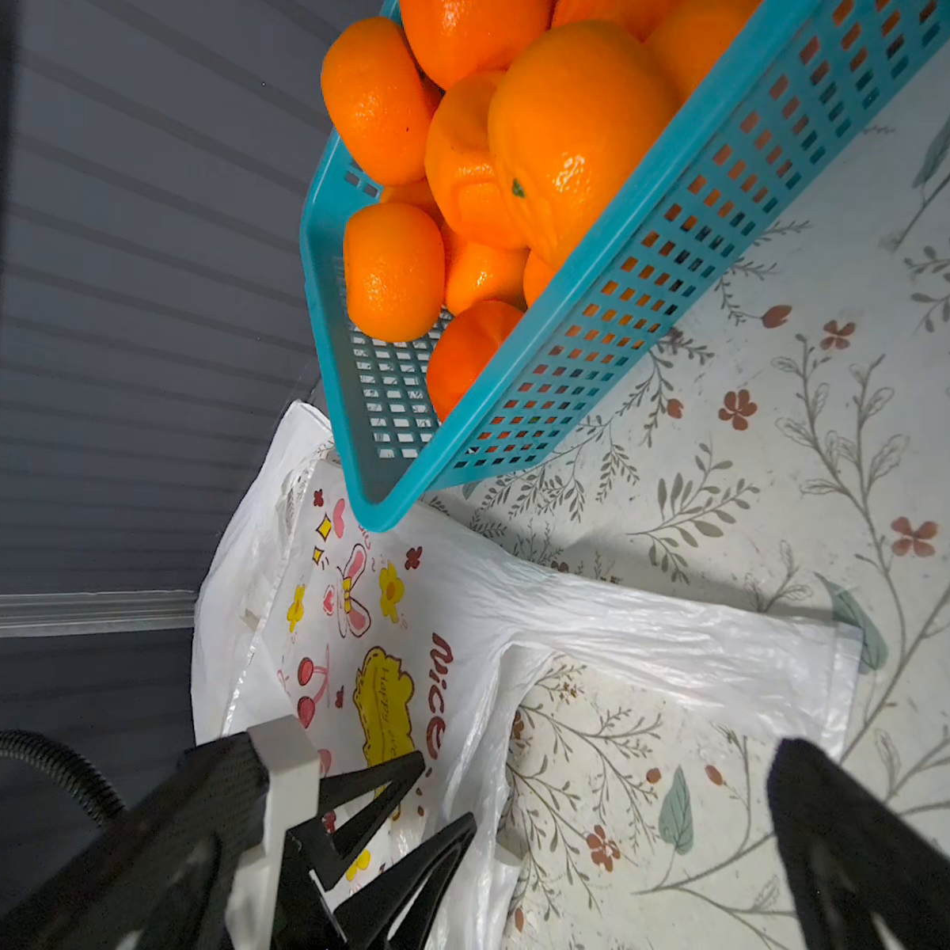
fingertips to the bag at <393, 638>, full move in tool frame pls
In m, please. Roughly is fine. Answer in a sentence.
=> In the gripper frame, the offset from the fingertips to the bag at <393, 638> is 0.08 m left, 0.16 m down and 0.20 m forward.
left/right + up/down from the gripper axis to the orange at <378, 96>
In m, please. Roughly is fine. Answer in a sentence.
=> The sideways and vertical offset from the gripper's axis to the orange at <378, 96> is 0.07 m left and 0.12 m up.
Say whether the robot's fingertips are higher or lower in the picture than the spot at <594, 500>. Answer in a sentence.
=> The robot's fingertips are lower in the picture.
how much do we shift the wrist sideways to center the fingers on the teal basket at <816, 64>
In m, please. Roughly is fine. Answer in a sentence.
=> Taken left-right from the claw, the teal basket at <816, 64> is located 0.09 m right.
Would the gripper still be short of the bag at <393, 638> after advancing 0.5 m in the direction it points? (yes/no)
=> no
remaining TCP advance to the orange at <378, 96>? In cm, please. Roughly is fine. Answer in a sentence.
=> Along the gripper's pointing direction, the orange at <378, 96> lies ahead of the fingertips by 27 cm.
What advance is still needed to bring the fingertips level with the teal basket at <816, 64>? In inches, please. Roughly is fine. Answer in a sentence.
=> Looking down the gripper's axis, the fingertips are behind the teal basket at <816, 64> by 5 in.
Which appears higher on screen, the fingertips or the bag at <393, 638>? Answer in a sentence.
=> The bag at <393, 638> is higher in the photo.
